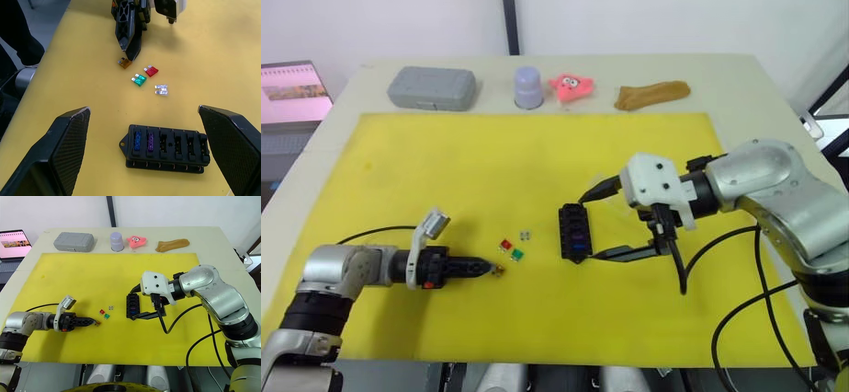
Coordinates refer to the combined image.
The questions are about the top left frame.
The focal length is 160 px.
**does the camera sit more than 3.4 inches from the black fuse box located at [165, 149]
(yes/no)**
yes

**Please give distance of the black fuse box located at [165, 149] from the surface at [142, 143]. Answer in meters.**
0.027 meters

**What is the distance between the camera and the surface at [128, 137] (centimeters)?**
18.9 centimeters

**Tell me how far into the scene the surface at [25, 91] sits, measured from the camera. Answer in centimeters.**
23.7 centimeters

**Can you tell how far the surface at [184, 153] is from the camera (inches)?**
7.0 inches

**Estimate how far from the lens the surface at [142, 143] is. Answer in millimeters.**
179 millimeters

